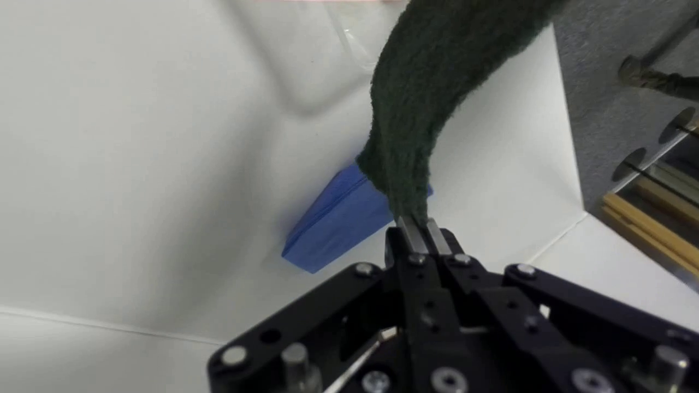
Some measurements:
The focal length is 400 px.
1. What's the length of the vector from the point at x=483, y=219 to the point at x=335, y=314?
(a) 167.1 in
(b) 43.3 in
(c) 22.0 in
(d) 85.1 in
(c) 22.0 in
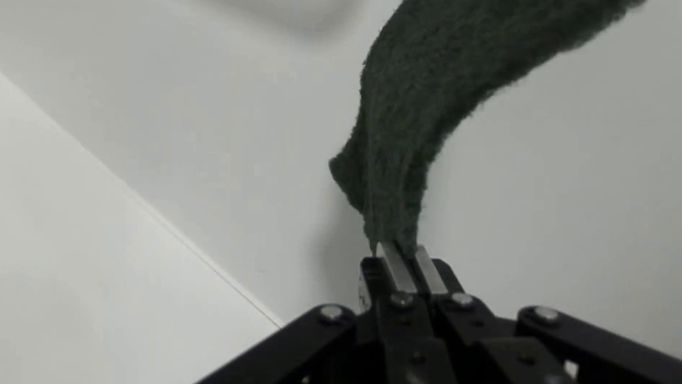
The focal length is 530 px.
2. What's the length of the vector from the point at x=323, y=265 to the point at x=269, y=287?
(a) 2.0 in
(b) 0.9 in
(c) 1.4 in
(a) 2.0 in
